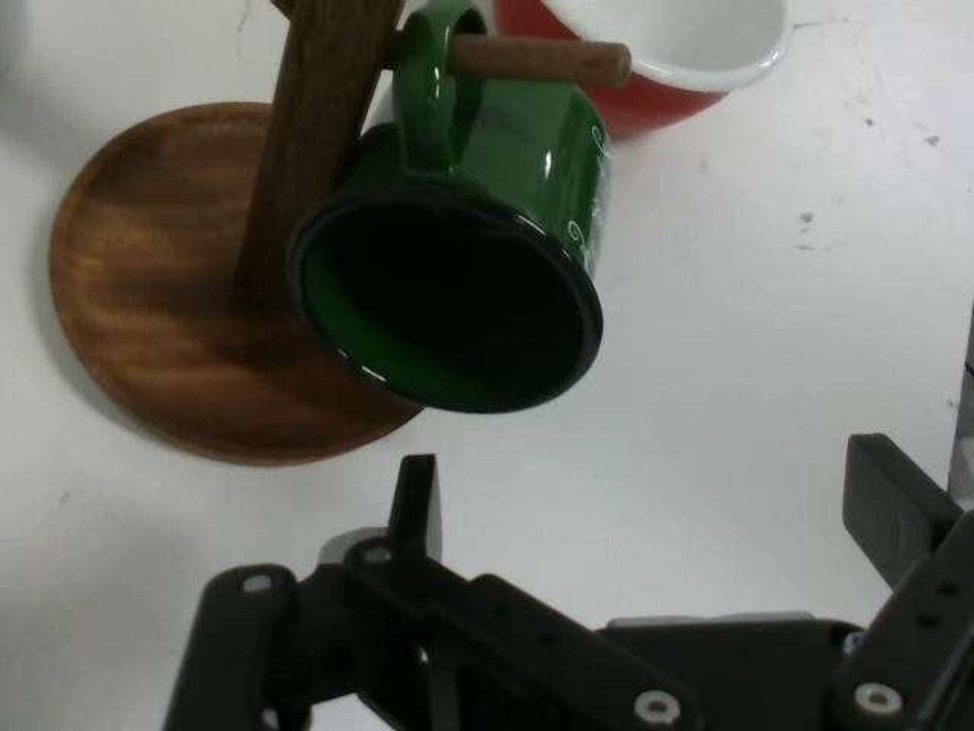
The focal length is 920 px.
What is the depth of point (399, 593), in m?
0.126
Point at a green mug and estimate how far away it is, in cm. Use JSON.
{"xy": [442, 273], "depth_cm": 31.6}
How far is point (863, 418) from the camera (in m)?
0.434
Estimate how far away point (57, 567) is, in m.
0.277
